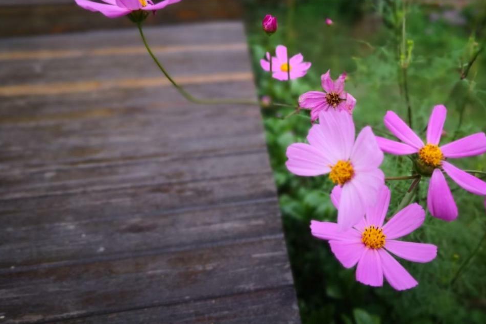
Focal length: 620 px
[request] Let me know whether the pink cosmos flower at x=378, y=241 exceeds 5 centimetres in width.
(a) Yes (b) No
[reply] a
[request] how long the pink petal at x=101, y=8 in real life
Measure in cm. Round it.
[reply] 3 centimetres
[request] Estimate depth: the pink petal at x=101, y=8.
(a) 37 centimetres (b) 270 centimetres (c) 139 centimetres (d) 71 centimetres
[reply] a
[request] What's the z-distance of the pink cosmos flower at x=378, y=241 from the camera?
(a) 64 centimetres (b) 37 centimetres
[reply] b
